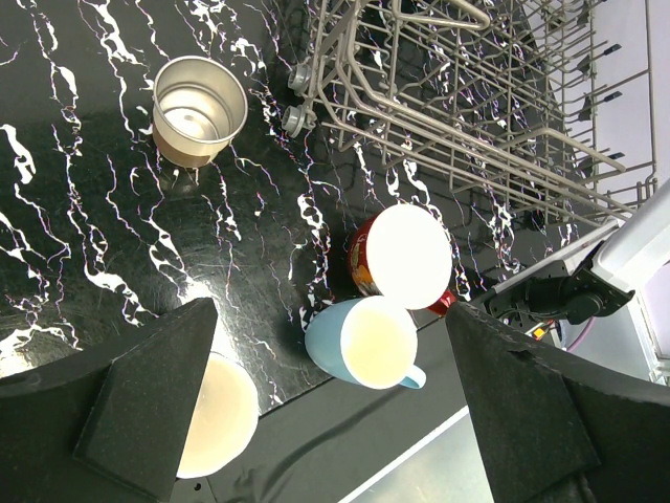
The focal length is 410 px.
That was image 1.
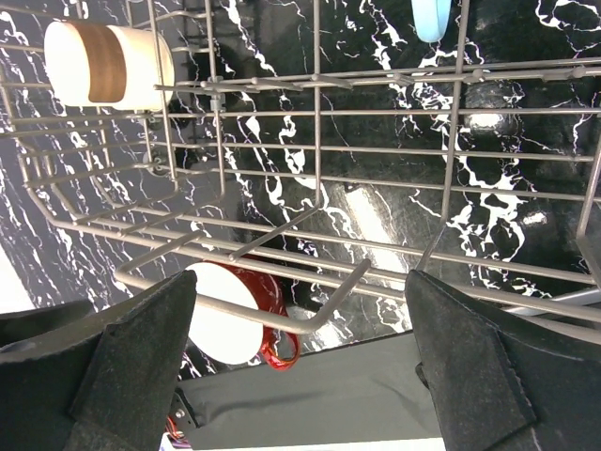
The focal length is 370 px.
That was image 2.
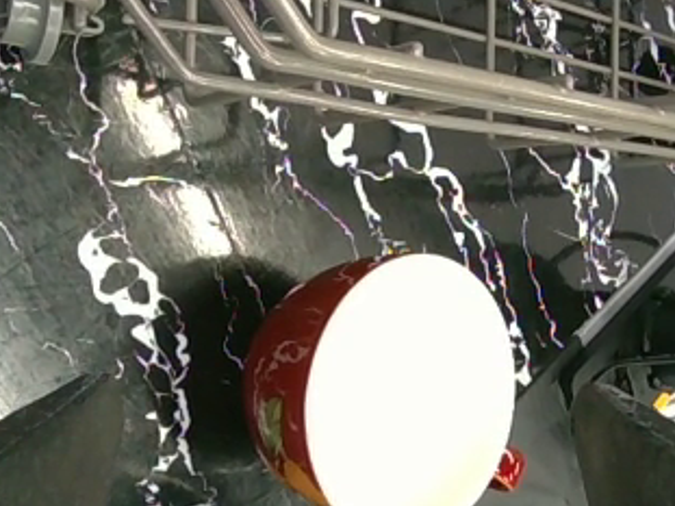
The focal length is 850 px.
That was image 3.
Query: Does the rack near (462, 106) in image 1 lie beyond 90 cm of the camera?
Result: Nope.
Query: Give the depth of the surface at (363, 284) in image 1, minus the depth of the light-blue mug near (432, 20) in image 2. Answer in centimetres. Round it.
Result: 20 cm.
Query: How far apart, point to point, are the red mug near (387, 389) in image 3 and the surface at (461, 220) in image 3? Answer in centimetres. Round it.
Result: 17 cm.
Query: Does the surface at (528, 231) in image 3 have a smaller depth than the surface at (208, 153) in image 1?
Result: Nope.
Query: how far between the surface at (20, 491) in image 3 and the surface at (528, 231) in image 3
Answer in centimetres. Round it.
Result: 42 cm.
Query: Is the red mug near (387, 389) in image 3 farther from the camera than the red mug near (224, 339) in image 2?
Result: Nope.
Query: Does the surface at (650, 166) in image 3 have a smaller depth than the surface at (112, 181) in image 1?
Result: Nope.
